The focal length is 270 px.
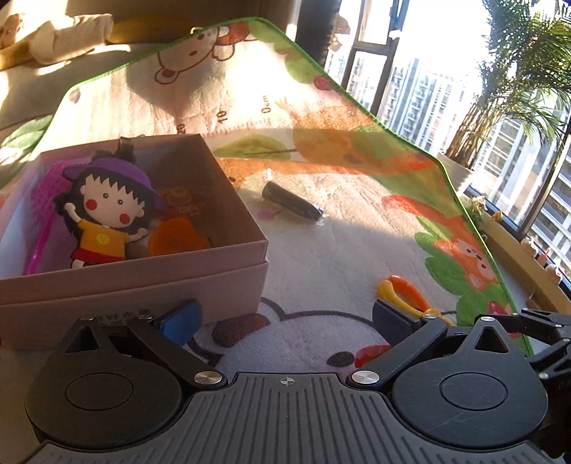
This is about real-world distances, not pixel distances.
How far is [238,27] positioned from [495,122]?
172.2 cm

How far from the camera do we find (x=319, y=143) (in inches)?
21.85

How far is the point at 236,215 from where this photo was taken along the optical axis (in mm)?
185

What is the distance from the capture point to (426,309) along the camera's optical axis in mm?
220

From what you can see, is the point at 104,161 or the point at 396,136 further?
the point at 396,136

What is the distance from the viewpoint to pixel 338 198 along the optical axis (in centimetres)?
36.7

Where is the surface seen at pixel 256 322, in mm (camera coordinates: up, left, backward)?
(-62, 21, -183)

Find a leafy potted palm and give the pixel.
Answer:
(514, 72)

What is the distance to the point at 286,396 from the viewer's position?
2.11 inches

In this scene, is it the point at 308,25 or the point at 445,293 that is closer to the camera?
the point at 445,293

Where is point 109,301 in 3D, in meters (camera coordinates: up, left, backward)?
(-0.035, 0.094, -0.117)

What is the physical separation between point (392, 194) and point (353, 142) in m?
0.196

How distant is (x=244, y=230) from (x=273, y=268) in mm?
68

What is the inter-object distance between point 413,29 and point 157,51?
268.1 cm

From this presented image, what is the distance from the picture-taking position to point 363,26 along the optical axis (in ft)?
7.965

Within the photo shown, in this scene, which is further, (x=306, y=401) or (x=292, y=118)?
(x=292, y=118)

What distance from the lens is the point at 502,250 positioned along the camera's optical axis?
144.7 centimetres

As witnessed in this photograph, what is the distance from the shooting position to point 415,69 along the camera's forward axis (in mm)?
2105
